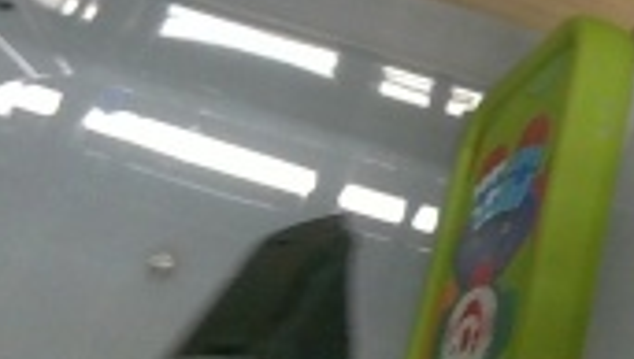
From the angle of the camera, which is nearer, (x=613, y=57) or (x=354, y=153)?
(x=613, y=57)

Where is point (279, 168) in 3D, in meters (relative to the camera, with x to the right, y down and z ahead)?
(-0.010, -0.003, 0.243)

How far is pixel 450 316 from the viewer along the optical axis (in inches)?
7.43

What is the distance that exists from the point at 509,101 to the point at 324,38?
0.076 meters

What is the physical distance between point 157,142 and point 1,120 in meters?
0.045

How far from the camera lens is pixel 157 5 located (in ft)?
0.868

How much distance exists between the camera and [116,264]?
237mm

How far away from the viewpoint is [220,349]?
0.249 ft

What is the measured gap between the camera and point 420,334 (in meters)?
0.208

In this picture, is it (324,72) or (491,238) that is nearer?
(491,238)

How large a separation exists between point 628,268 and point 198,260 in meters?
0.130

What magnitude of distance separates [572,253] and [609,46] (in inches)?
1.84

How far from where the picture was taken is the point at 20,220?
0.245m

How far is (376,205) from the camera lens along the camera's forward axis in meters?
0.237

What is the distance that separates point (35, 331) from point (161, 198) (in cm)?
4.8

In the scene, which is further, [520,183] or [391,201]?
[391,201]

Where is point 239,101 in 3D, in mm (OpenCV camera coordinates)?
(-22, -23, 251)

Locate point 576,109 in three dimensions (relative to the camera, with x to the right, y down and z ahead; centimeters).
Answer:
(5.3, -1.5, 15.9)

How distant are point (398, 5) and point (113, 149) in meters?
0.096

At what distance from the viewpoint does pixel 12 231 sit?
244 mm

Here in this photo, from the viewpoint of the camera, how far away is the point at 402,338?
8.76 inches
